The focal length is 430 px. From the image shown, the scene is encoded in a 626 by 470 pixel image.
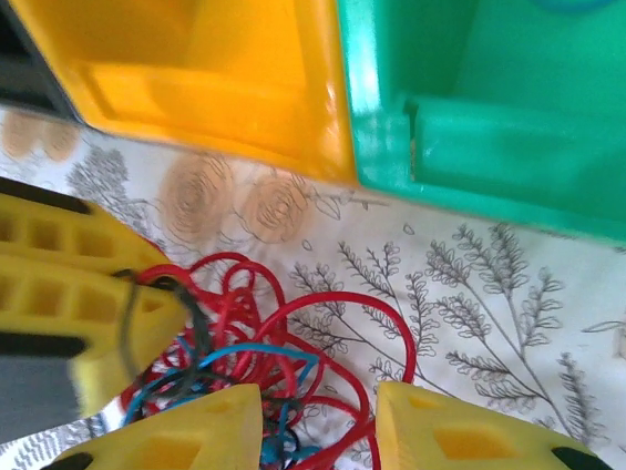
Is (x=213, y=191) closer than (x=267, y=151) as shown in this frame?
No

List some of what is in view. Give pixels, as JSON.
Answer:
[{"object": "cables", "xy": [288, 338]}, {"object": "blue wire", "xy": [572, 7]}]

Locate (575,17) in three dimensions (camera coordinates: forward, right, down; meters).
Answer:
(0.124, 0.076, -0.063)

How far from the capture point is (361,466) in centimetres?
14.0

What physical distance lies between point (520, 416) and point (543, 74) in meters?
0.099

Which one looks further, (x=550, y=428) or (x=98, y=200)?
(x=98, y=200)

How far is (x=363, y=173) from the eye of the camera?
0.112m

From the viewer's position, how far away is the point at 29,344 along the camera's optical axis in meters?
0.091

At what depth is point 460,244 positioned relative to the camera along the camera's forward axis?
13.4 cm

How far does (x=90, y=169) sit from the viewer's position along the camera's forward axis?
0.721ft

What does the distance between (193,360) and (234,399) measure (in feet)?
0.136

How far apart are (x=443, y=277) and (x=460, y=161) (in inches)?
1.94

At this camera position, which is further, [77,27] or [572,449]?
[77,27]

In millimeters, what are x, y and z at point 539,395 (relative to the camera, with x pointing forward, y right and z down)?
(120, 63, 45)

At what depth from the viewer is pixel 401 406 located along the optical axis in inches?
3.03

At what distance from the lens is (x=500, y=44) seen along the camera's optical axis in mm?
132

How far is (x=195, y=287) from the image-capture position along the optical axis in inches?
4.96

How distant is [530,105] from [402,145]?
5.3 centimetres
